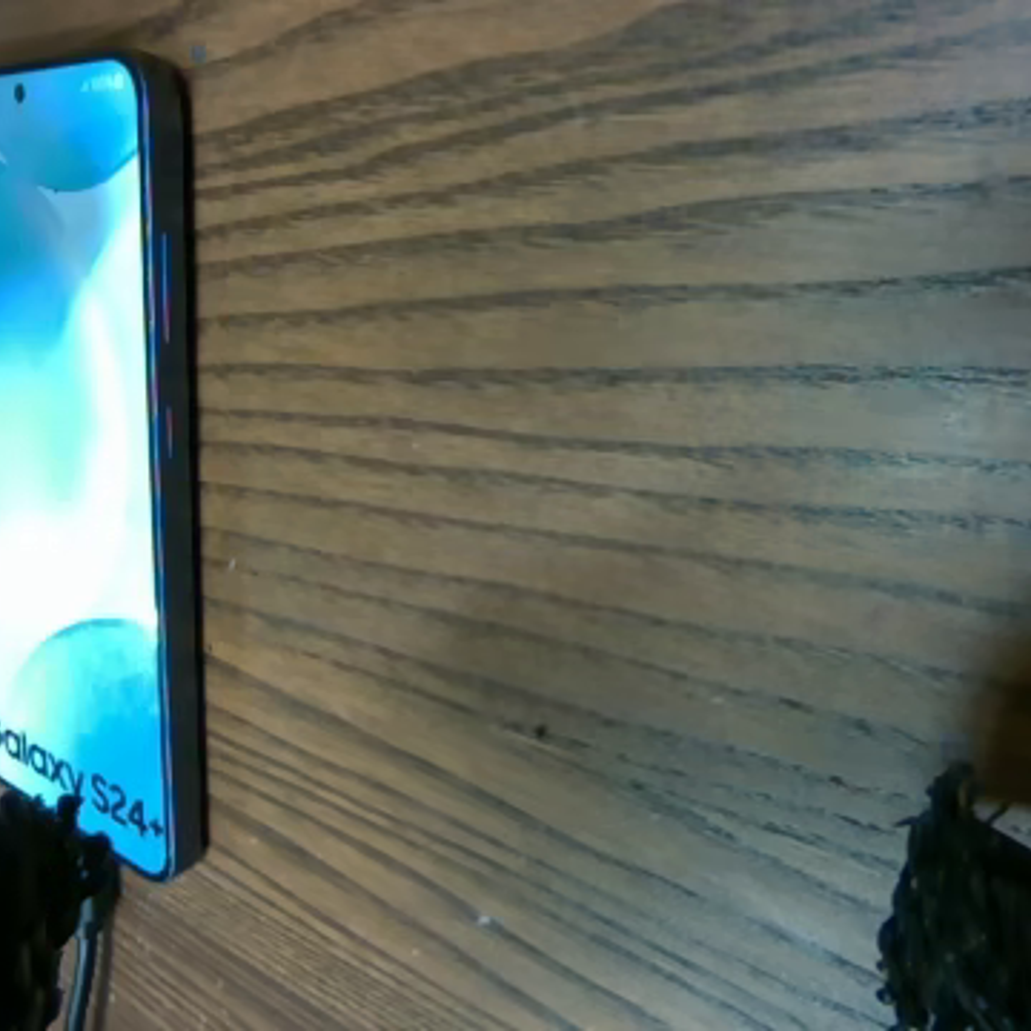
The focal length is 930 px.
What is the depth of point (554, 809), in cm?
14.1
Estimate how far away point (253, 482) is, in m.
0.165
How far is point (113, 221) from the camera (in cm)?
16.0
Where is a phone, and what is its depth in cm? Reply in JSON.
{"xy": [61, 196], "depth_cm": 16.7}
